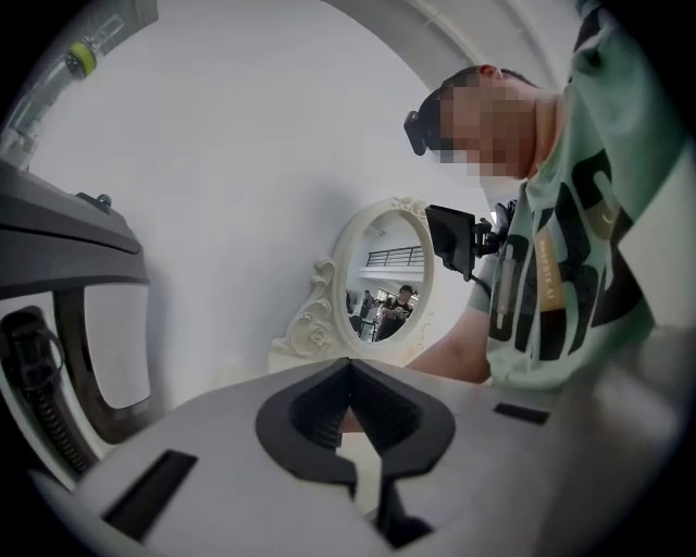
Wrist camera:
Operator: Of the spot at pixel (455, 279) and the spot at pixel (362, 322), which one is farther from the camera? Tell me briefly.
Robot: Probably the spot at pixel (455, 279).
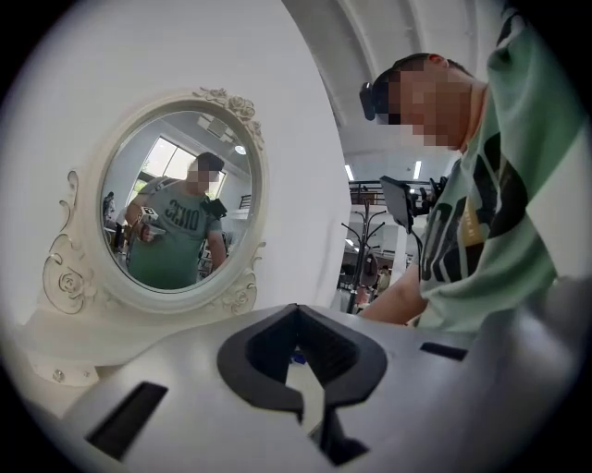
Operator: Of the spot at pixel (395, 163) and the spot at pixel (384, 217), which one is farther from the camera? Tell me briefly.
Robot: Probably the spot at pixel (395, 163).
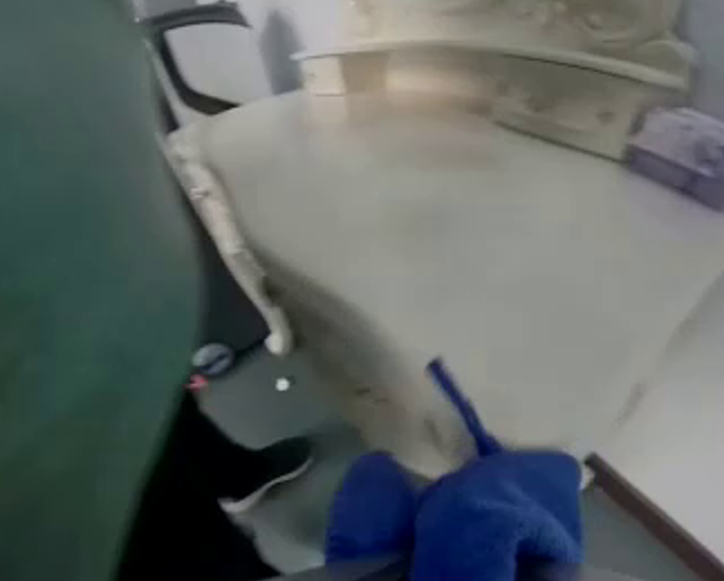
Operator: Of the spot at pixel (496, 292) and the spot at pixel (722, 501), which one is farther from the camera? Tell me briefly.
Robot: Probably the spot at pixel (722, 501).
